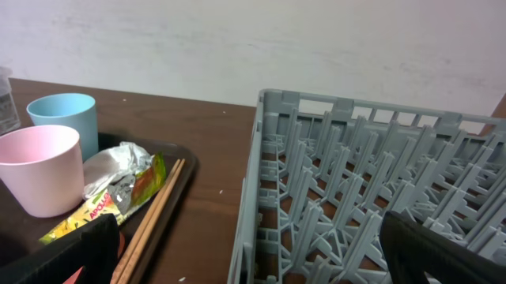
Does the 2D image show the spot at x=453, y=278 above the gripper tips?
No.
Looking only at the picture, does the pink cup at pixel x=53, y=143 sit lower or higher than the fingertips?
In the picture, the pink cup at pixel x=53, y=143 appears higher than the fingertips.
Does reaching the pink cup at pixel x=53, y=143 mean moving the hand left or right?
To center on the pink cup at pixel x=53, y=143, the arm must translate left.
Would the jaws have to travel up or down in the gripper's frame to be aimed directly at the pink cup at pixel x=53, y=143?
In the end effector's frame, pointing straight at the pink cup at pixel x=53, y=143 requires the gripper to move down.
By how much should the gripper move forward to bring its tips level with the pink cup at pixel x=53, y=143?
Projected onto the approach axis, the distance from the fingertips to the pink cup at pixel x=53, y=143 comes to 18.6 centimeters.
